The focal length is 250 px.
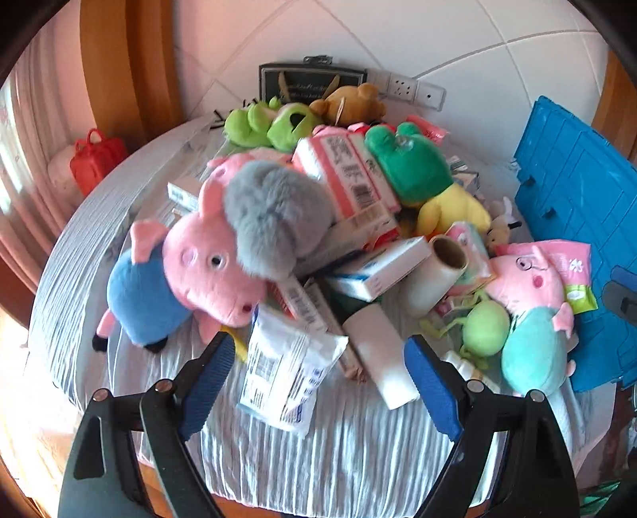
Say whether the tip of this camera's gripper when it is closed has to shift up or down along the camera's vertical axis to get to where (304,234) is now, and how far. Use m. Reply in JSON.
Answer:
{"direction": "up", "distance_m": 0.060}

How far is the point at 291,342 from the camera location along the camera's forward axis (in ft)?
0.542

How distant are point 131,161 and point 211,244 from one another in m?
0.564

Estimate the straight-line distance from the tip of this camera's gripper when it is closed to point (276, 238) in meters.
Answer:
0.071

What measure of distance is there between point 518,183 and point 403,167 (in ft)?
2.029

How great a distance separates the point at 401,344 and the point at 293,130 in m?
0.392

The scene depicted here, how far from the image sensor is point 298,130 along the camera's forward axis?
1.295 ft

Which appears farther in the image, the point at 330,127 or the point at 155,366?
the point at 330,127

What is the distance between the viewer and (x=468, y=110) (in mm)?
519

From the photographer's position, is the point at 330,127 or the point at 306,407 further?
the point at 330,127

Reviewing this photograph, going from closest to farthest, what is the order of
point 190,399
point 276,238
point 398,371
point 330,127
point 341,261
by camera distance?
point 190,399 < point 276,238 < point 398,371 < point 341,261 < point 330,127

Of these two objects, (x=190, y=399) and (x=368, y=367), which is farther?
(x=368, y=367)

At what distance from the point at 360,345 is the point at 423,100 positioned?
70.7 centimetres

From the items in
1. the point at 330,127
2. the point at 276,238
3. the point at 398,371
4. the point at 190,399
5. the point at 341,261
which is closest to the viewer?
the point at 190,399

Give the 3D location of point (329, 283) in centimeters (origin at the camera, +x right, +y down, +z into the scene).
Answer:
(1.1, 1.3, 23.9)

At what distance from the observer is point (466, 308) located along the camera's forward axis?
243 millimetres

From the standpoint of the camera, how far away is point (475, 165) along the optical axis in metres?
0.544

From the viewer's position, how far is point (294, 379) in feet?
0.540

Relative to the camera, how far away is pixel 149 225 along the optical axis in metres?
0.188

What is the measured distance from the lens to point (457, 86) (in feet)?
1.552

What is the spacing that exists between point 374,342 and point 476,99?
30.21 inches

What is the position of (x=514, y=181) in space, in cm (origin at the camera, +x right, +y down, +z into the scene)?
(60.2, -26.9, 53.3)

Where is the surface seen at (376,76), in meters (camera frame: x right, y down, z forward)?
(0.166, -0.544, 0.517)

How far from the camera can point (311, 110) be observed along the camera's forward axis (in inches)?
16.01

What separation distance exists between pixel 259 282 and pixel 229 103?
30.28 inches

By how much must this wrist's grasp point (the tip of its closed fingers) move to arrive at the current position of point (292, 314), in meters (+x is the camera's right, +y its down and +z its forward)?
(-0.018, -0.001, 0.051)

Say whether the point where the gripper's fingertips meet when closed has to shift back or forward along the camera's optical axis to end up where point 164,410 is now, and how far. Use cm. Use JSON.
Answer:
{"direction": "back", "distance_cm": 7.5}
